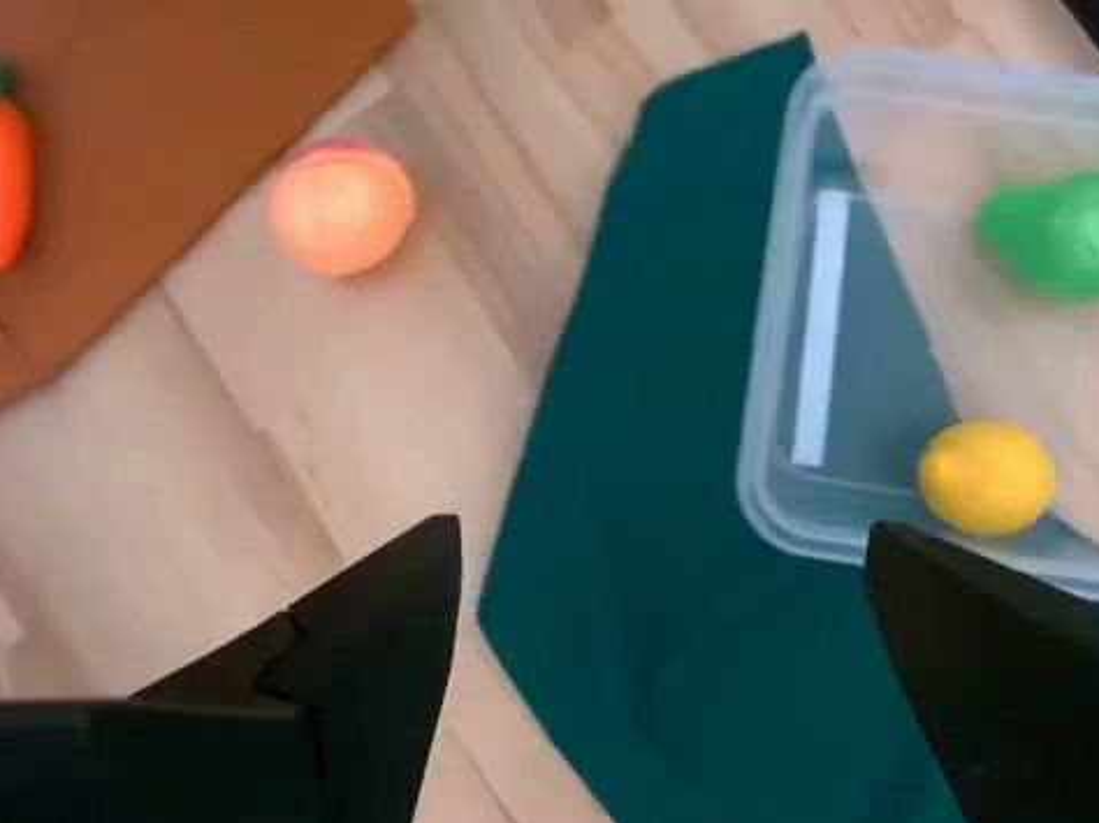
Check whether the width of the yellow lemon is under 22 millimeters.
no
For this image, determine the depth of the dark green cloth. Give it in mm. Tell me briefly.
About 310 millimeters from the camera.
At what distance from the camera does the green ball appear? Give it in mm. Tell me briefly.
267 millimeters from the camera.
